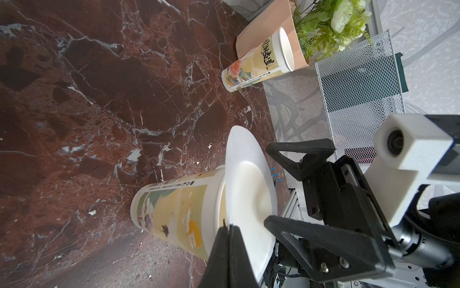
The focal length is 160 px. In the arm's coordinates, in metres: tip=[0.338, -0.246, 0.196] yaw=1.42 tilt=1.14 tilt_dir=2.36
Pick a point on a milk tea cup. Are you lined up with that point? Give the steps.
Milk tea cup: at (174, 212)
Going straight down, the gripper lands at: (202, 231)
Offset right in the image ≈ 0.008 m, ignoring height (the point only appears left of the landing spot because of the viewpoint)
Offset up in the image ≈ 0.010 m
Image right, in the arm's axes = (cos(yaw), sin(yaw)) = (cos(1.42), sin(1.42)) = (0.150, 0.989)
Image up, in the arm's axes = (-sin(yaw), cos(yaw)) = (-0.989, 0.150)
Move = offset right × image right + offset up × image up = 0.008 × (0.150, 0.989) + 0.010 × (-0.989, 0.150) = (-0.009, 0.009) m
Goal = tip + move = (0.338, -0.246) + (-0.009, 0.009) = (0.329, -0.237) m
Distance to move = √((-0.009)² + 0.009²) = 0.013 m
Lined up (within 0.02 m)? 0.013 < 0.02, so yes
